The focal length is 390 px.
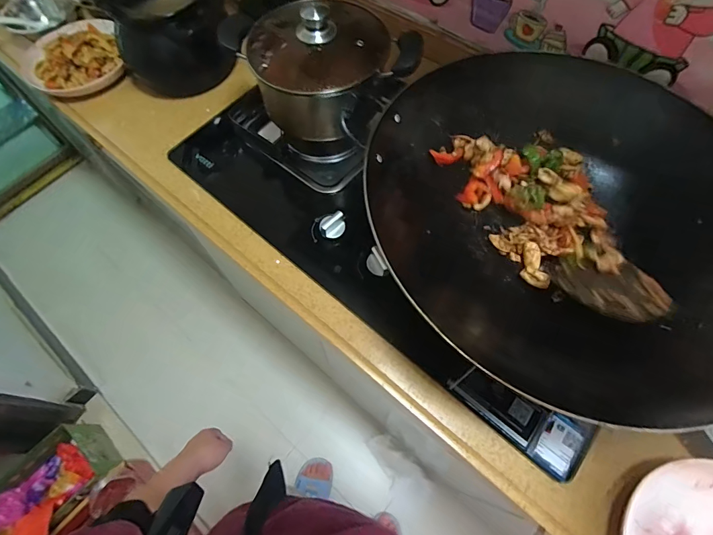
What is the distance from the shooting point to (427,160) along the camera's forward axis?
0.497m

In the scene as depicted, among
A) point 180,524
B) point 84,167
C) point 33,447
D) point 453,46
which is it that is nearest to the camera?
point 180,524

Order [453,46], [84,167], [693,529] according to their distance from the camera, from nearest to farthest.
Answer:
[693,529]
[453,46]
[84,167]

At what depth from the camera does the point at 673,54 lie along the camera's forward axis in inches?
20.52

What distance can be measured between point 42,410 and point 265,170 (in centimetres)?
85.5

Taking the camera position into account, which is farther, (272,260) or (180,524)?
(272,260)

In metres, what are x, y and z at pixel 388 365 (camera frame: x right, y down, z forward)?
(0.040, 0.126, 0.516)

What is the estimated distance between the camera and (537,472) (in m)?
0.468

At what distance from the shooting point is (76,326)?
141.4cm

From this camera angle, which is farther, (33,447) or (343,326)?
(33,447)

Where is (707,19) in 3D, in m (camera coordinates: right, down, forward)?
(0.425, -0.302, 0.475)

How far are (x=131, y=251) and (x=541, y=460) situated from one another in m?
1.598

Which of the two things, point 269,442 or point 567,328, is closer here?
point 567,328

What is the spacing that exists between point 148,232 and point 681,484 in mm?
1674

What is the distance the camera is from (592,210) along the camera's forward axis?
0.507m

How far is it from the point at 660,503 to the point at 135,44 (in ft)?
3.242

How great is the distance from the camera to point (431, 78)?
0.474 metres

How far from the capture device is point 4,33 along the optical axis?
74.0cm

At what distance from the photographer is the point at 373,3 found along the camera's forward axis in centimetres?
72.6

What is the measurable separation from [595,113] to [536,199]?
0.518ft

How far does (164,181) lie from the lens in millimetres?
632

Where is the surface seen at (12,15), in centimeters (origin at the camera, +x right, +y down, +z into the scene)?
(-72.9, -53.3, 74.8)

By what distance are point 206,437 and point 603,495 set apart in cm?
50.3
